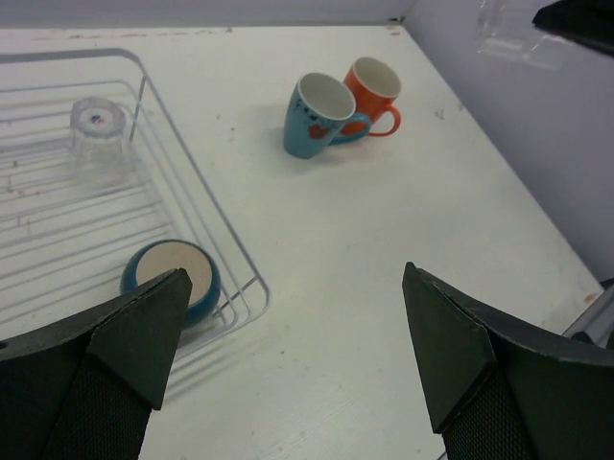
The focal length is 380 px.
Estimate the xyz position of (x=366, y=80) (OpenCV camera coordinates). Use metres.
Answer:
(0.082, -0.236, 0.577)

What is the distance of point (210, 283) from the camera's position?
328mm

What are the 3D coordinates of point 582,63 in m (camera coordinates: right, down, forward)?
(0.483, -0.304, 0.663)

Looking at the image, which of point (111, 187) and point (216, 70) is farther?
point (216, 70)

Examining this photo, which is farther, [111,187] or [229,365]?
[111,187]

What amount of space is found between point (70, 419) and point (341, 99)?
1.605 feet

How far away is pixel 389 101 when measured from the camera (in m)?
0.541

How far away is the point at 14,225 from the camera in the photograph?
1.212 ft

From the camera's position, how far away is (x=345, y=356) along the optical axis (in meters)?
0.440

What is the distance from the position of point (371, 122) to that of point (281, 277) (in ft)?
0.930

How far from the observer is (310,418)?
1.289ft

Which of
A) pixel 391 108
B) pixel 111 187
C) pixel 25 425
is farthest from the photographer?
pixel 391 108

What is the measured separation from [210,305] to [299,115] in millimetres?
270

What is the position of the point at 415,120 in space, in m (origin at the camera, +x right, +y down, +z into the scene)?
(0.196, -0.215, 0.711)

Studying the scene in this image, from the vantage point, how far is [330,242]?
0.505 m

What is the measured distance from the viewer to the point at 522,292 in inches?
23.76

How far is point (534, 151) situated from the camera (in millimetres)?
768

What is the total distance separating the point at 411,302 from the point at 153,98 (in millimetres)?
495

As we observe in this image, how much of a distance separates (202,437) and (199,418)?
17 millimetres

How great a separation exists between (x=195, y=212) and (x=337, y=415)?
0.932ft

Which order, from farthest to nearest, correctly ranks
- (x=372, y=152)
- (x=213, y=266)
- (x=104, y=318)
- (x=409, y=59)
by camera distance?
(x=409, y=59) → (x=372, y=152) → (x=213, y=266) → (x=104, y=318)

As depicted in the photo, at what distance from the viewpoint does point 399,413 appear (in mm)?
432

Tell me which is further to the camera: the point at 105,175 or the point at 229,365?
the point at 105,175
